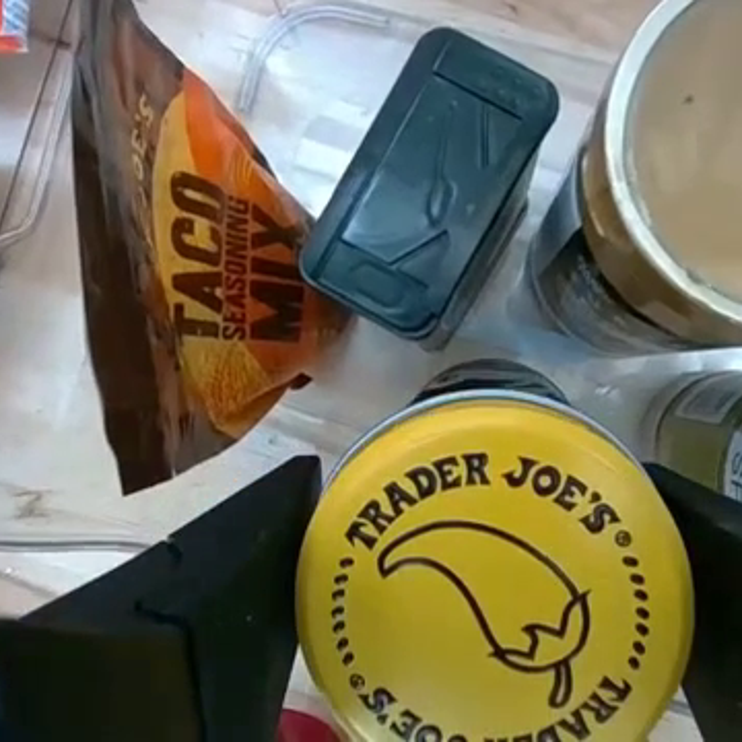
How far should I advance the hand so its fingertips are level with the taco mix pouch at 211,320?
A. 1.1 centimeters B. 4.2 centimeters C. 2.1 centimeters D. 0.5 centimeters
B
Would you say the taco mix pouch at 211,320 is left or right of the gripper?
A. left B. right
A
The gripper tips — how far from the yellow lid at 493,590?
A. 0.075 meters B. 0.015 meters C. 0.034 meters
C
